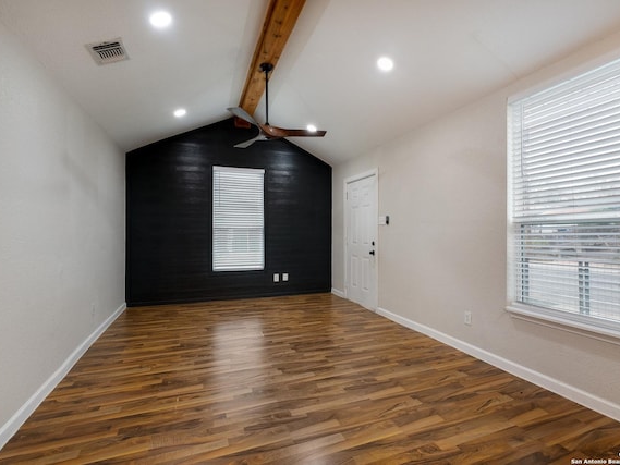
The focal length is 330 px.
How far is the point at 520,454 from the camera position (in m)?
1.75

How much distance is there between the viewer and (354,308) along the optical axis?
201 inches

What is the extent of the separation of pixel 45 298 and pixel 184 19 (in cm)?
231

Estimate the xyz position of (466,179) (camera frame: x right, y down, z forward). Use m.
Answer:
(1.56, -0.53, 3.27)

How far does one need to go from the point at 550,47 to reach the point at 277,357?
3348 millimetres

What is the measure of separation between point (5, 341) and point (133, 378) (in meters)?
1.00

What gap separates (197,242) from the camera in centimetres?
557

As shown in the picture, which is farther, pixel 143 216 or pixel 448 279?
pixel 143 216

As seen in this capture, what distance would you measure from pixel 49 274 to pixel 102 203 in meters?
1.67

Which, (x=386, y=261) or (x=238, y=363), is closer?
(x=238, y=363)

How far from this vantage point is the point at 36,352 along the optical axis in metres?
2.29

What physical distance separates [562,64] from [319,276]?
184 inches

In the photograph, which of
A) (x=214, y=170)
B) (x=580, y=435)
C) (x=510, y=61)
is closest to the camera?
(x=580, y=435)

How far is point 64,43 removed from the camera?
2.27 m

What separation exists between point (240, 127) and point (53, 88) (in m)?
3.25

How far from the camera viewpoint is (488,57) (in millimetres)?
2674

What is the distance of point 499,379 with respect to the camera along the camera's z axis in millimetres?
2661

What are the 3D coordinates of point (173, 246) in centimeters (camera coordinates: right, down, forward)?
(-221, 23, 544)

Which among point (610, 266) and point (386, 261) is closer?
point (610, 266)

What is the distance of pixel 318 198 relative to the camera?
6.25 meters

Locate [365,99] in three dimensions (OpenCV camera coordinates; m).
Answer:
(0.65, -1.54, 3.84)

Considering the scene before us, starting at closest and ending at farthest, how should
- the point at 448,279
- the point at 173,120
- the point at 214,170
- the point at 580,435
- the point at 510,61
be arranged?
the point at 580,435 → the point at 510,61 → the point at 448,279 → the point at 173,120 → the point at 214,170

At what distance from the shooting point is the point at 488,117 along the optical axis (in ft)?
10.0
